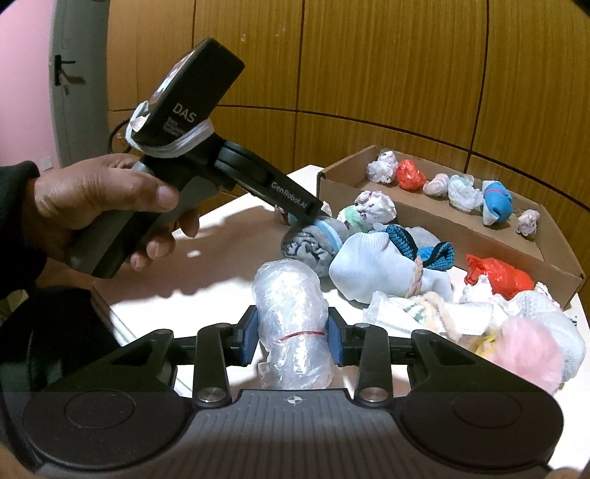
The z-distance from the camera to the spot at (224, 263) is 0.248 metres.
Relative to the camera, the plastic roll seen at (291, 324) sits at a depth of 0.120 metres.
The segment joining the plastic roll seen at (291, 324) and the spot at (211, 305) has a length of 0.108 metres.
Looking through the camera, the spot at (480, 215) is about 0.366 metres away.
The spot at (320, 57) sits 0.416 metres from the camera.
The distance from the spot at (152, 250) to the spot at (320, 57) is 0.445 metres.
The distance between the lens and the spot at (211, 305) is 0.207 metres.
